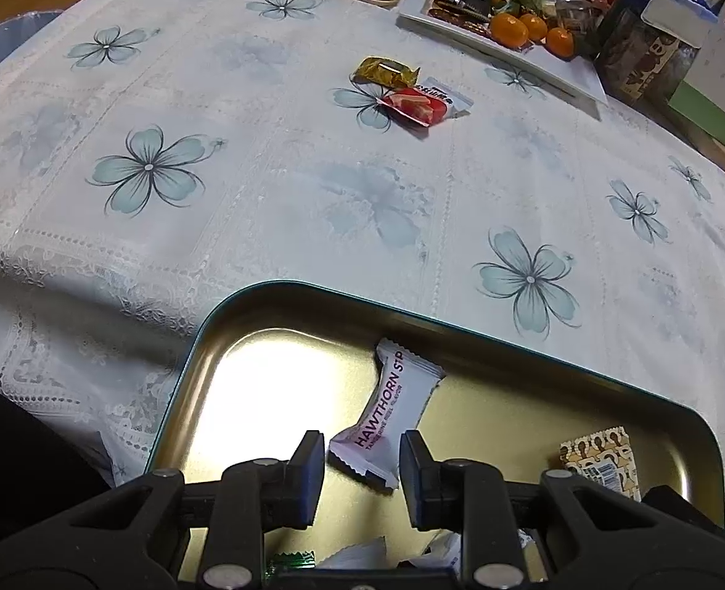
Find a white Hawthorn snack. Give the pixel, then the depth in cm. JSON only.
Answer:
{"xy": [392, 407], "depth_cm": 19.9}

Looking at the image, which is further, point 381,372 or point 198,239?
point 198,239

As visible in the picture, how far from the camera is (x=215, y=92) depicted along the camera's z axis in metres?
0.31

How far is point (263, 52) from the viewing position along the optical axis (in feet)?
1.14

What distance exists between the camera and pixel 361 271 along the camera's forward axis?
0.26m

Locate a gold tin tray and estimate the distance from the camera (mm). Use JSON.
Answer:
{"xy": [250, 326], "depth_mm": 213}

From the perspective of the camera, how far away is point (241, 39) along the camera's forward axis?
1.161ft

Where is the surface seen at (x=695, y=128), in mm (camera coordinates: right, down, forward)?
(466, -248, 493)

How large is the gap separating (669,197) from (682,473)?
0.997 ft

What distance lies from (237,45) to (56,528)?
1.281 ft

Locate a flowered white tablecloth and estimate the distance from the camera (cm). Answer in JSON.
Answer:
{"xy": [373, 216], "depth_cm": 27.8}

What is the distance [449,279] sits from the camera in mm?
268

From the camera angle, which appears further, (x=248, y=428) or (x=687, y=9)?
(x=687, y=9)

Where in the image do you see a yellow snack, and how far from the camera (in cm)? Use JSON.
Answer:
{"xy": [385, 72], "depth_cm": 34.9}

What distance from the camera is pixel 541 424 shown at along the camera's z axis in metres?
0.23

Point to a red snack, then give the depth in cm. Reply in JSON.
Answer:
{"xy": [415, 106], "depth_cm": 33.3}

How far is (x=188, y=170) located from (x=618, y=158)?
1.310 feet

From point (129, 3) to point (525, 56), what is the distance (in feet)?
1.38

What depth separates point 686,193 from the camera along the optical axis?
422mm

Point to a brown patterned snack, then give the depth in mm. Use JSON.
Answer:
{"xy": [604, 465], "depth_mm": 206}

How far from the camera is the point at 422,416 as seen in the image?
0.21 meters

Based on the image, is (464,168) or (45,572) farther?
(464,168)

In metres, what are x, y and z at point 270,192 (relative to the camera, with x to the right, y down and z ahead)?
(-0.055, -0.062, 0.270)
